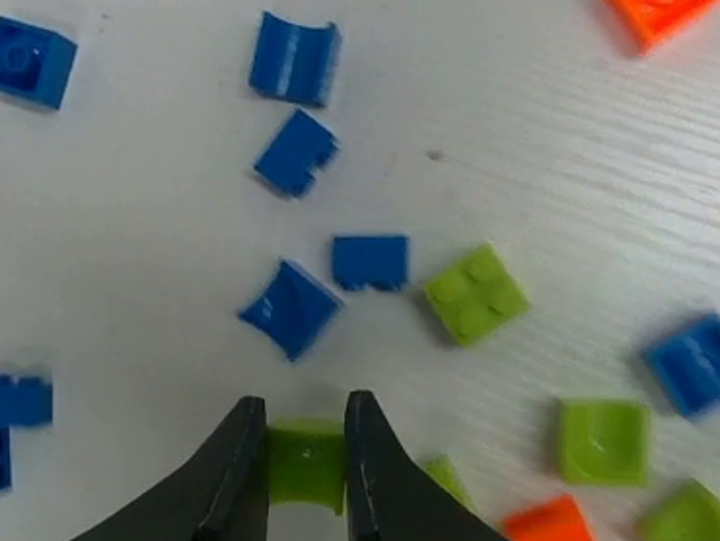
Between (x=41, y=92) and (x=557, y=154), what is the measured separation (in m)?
0.11

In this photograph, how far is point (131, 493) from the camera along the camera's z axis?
172 millimetres

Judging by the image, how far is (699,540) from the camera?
146 mm

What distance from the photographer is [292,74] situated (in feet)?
0.53

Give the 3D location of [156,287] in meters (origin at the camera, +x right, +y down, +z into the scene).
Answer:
(-0.046, 0.004, 0.172)

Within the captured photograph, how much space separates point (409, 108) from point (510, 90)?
0.069 ft

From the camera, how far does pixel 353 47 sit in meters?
0.17

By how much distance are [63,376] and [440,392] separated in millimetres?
87

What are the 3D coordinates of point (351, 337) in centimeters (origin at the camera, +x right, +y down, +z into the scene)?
(-0.2, 1.5, 16.6)

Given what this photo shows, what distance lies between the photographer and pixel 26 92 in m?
0.17

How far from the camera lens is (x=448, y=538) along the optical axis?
3.08 inches

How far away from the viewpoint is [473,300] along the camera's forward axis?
0.493 feet

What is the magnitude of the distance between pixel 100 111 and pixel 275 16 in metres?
0.05

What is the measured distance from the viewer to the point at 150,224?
0.565ft
